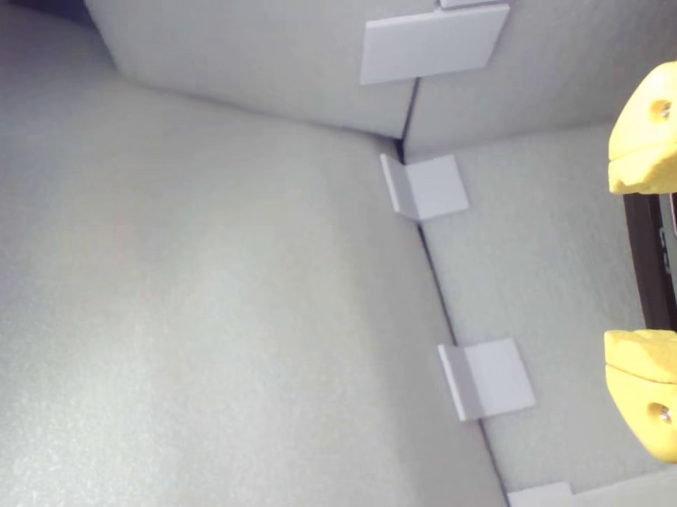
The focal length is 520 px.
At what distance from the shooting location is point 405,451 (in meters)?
0.425

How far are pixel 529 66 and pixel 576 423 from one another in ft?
1.225

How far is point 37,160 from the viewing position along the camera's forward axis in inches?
14.67

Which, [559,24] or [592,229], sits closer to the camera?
[559,24]

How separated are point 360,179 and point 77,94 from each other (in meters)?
0.280

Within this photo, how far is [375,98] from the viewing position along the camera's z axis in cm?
55.5

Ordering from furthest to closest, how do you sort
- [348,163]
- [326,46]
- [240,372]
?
[348,163]
[326,46]
[240,372]

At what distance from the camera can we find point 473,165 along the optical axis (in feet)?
2.168

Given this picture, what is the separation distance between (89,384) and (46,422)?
0.030 meters

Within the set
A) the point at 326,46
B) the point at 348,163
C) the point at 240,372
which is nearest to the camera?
the point at 240,372

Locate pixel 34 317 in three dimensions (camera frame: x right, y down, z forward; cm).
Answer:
(-18.6, 3.9, 31.9)

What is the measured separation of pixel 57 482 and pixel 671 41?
0.671m

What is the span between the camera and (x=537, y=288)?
1.988 ft

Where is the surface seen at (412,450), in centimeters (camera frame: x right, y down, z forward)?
(6.1, 16.2, 43.0)

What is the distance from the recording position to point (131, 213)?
0.392m

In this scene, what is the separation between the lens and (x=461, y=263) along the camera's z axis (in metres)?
0.616

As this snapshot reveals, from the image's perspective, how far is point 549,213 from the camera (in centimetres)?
64.1

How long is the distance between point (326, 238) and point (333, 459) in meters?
0.198

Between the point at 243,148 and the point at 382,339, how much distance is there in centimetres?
21.9

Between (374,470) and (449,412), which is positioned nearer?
(374,470)

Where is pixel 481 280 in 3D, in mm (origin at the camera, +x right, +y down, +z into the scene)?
(165, 31, 609)

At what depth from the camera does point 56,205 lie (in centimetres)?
36.3

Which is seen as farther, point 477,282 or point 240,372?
point 477,282
